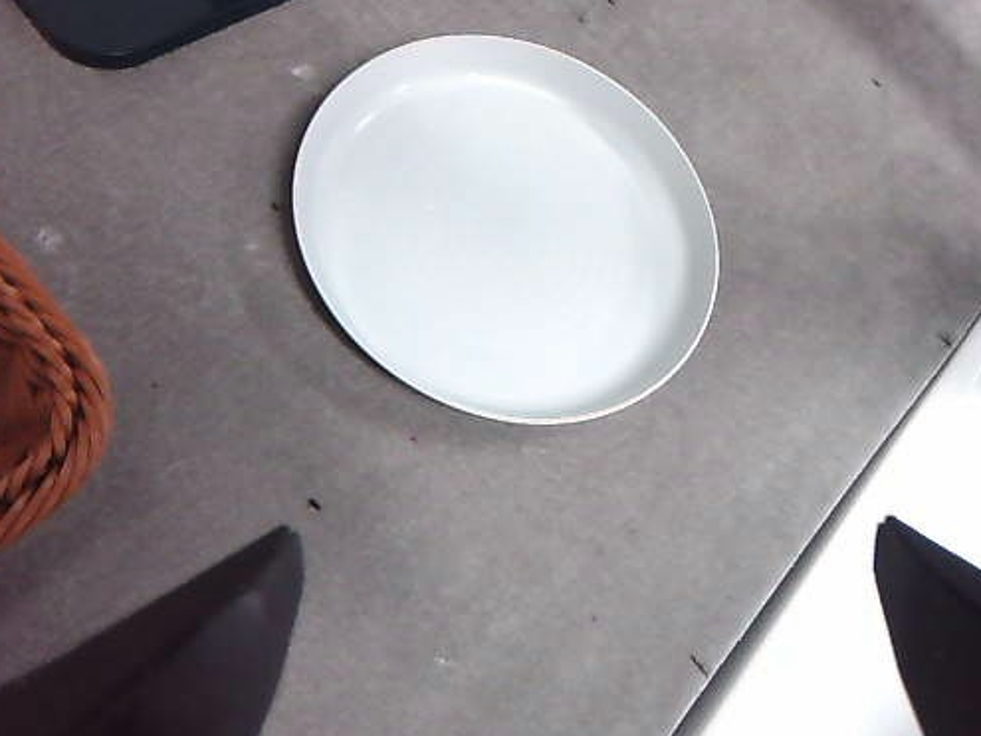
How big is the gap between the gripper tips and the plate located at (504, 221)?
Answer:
28.8 centimeters
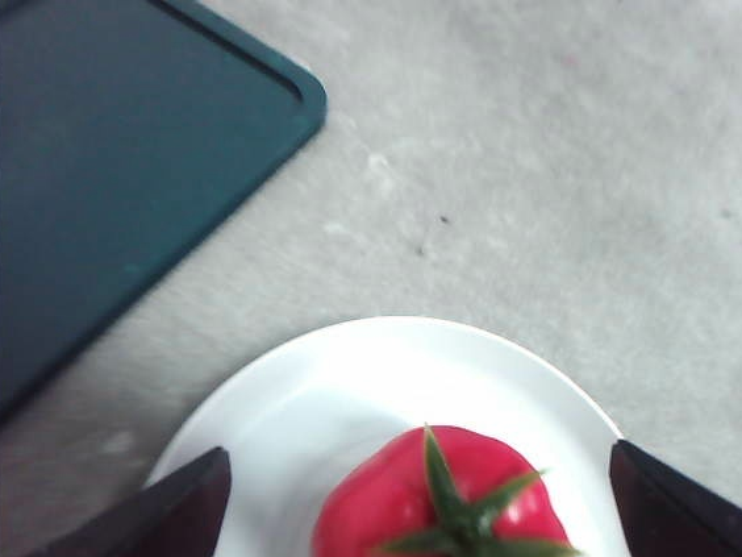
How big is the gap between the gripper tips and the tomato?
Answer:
4.6 centimeters
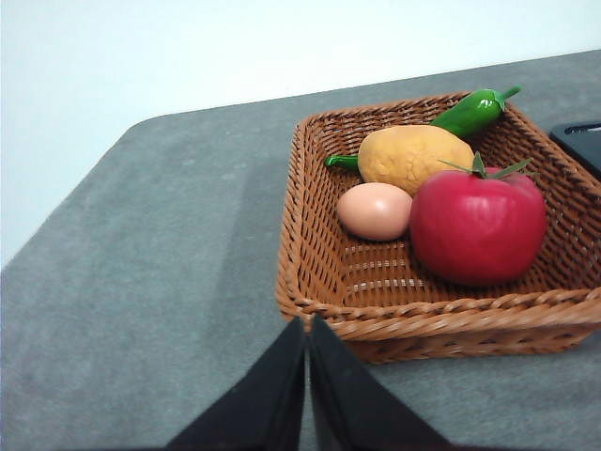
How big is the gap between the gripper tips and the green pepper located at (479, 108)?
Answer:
31.0 centimeters
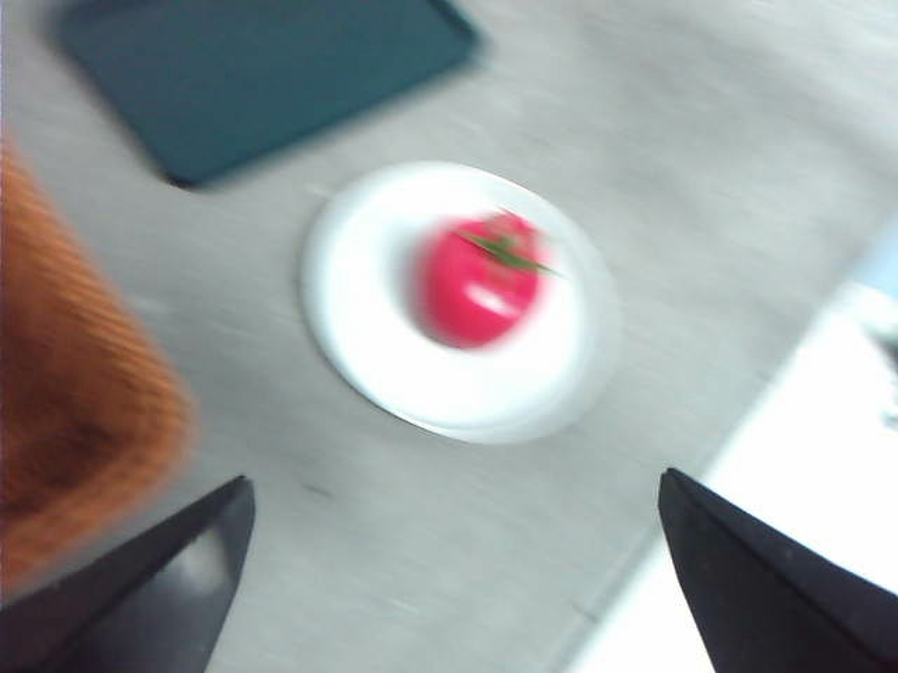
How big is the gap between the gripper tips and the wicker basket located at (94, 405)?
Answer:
23.2 centimeters
